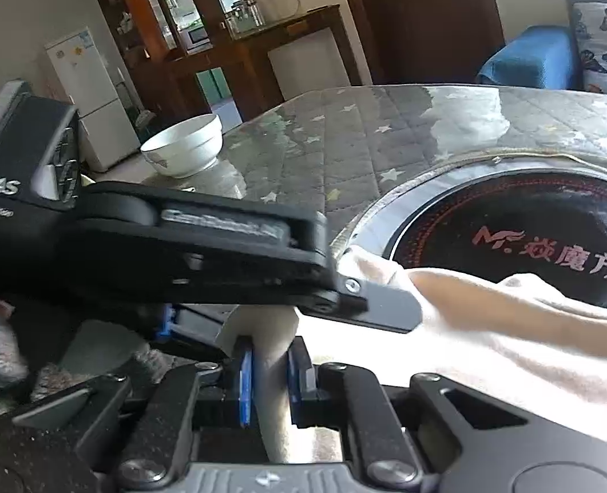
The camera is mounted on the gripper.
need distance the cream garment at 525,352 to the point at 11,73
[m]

4.58

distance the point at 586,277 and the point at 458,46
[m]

2.18

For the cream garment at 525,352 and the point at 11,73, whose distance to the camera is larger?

point at 11,73

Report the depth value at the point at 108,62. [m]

3.90

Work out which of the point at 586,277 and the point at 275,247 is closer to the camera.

point at 275,247

